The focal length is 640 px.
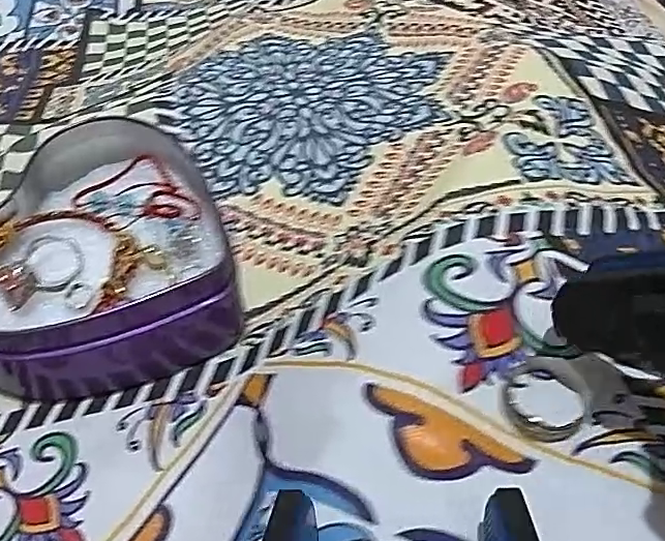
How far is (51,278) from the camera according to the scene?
189 mm

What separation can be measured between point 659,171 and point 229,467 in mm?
199

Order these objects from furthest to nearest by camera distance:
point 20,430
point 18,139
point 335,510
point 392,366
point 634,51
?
1. point 634,51
2. point 18,139
3. point 20,430
4. point 392,366
5. point 335,510

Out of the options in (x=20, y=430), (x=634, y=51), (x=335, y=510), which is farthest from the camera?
(x=634, y=51)

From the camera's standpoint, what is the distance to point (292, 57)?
1.008ft

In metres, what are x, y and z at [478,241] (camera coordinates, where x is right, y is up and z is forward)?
(0.042, 0.009, 0.179)

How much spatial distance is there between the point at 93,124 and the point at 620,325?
192 mm

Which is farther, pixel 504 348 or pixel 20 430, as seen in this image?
pixel 20 430

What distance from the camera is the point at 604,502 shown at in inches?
4.90

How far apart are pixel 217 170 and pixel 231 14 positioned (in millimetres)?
166

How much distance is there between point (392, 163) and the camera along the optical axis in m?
0.238

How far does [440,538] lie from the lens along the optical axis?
121 millimetres

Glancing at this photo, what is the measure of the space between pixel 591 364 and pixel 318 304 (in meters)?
0.082

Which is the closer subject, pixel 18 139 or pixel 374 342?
pixel 374 342

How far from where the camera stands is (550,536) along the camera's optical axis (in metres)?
0.120

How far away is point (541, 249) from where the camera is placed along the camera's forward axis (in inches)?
7.03

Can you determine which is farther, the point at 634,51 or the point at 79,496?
the point at 634,51

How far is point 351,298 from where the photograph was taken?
7.28 inches

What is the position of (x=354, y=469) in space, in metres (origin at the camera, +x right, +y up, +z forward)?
(0.004, -0.043, 0.135)

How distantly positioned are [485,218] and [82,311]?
0.406ft

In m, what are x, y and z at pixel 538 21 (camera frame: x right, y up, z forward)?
(0.136, 0.176, 0.400)

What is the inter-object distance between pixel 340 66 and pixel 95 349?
0.594 feet

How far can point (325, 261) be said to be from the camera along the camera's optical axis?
0.698 feet
